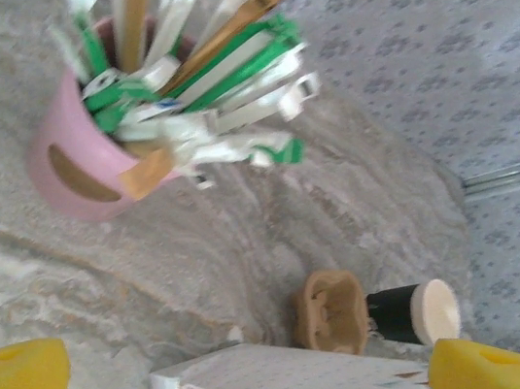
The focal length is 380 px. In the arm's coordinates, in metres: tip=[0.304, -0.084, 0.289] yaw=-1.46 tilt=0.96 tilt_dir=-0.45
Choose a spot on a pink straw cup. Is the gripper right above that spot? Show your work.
Pink straw cup: at (73, 168)
Going straight down, the gripper lands at: (38, 346)
Offset right in the image ≈ -0.013 m (as if seen from straight overhead; perspective puts the point's pixel right of the landing spot)
Offset up in the image ≈ 0.115 m
Image right, in the arm's axes = (cos(yaw), sin(yaw)) = (cos(-1.46), sin(-1.46)) = (0.111, -0.994)
Image up, in the arm's axes = (-sin(yaw), cos(yaw)) = (0.994, 0.111)
Move = offset right × image right + offset up × image up = -0.013 × (0.111, -0.994) + 0.115 × (0.994, 0.111) = (0.113, 0.026) m
Goal = tip + move = (0.304, -0.084) + (0.113, 0.026) = (0.417, -0.058) m
Length of the move = √(0.113² + 0.026²) = 0.116 m
Lined up (within 0.02 m)? 0.116 ≥ 0.02, so no
